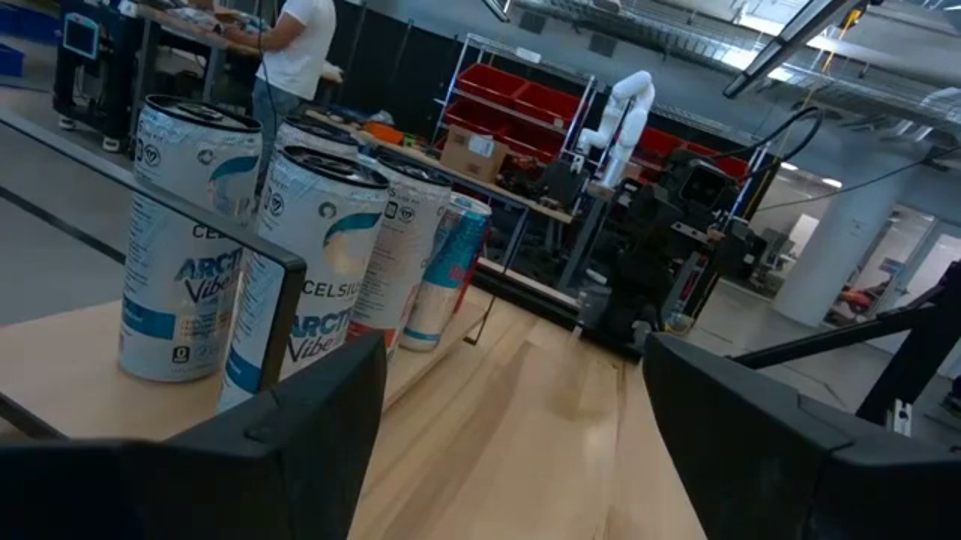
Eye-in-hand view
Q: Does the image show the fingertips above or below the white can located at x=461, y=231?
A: below
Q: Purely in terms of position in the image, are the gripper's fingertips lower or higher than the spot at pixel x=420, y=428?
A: higher
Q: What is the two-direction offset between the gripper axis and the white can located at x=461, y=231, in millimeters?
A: left: 29, down: 46
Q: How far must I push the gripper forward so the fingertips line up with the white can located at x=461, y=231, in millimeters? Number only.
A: 286
